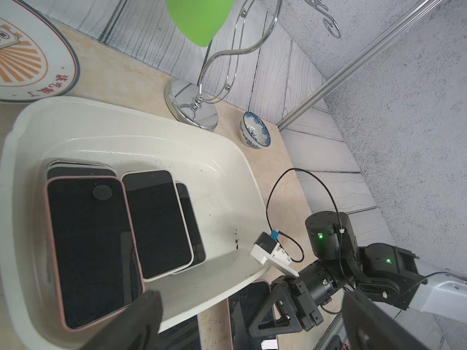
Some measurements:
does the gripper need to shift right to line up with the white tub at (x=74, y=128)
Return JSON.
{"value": false}

